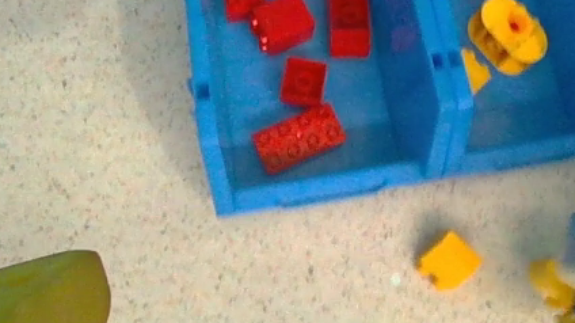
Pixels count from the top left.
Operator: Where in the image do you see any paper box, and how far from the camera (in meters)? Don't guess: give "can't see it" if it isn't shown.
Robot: can't see it
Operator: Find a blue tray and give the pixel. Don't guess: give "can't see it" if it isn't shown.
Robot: 319,186
